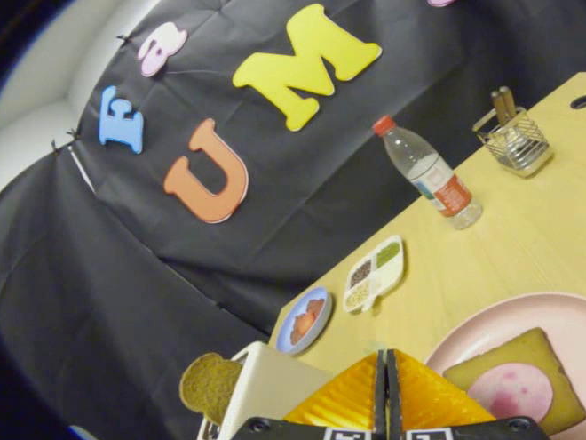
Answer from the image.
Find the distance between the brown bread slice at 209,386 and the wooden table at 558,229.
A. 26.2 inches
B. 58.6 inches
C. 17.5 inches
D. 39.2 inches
C

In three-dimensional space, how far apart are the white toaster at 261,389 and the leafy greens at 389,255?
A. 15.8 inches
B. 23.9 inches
A

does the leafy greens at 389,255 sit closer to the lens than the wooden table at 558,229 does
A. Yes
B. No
B

